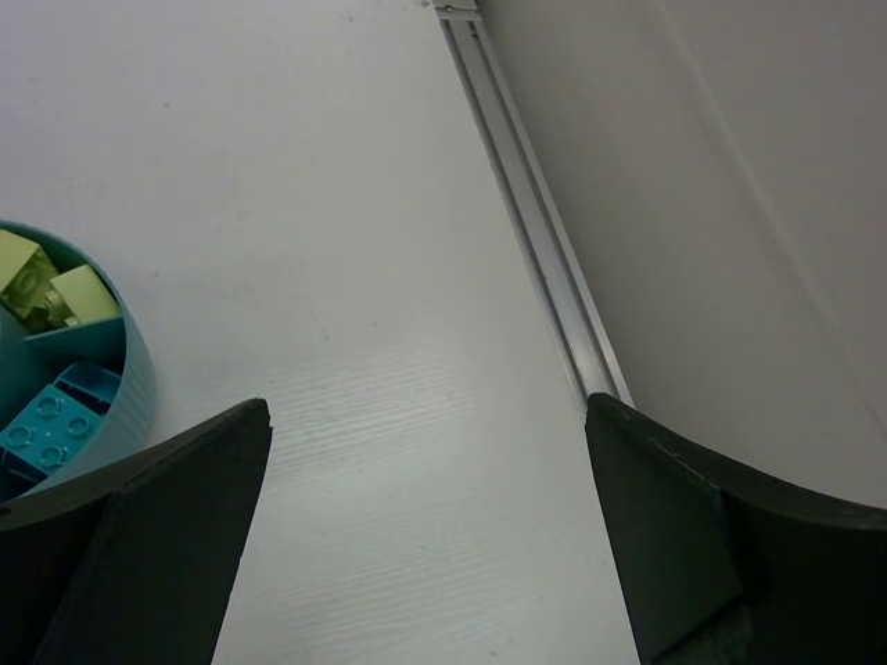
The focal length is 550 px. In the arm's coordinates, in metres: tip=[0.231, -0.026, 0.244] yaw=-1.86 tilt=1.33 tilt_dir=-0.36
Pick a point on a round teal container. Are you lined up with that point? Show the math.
Round teal container: pixel (32, 359)
Going straight down, the gripper lands at: (348, 518)
Offset right in the image ~ -0.160 m
Offset up in the image ~ 0.055 m
Image right, in the arm's axes = (cos(yaw), sin(yaw)) = (cos(-1.86), sin(-1.86)) = (-0.285, -0.958)
Image up, in the arm's axes = (-sin(yaw), cos(yaw)) = (0.958, -0.285)
Move = offset right * image right + offset up * image up = -0.160 * (-0.285, -0.958) + 0.055 * (0.958, -0.285) = (0.098, 0.138) m
Target = tip + move = (0.231, -0.026) + (0.098, 0.138) = (0.329, 0.112) m
Length of the move = sqrt(0.098**2 + 0.138**2) = 0.169 m
Lined up (within 0.02 m)? 0.169 >= 0.02, so no
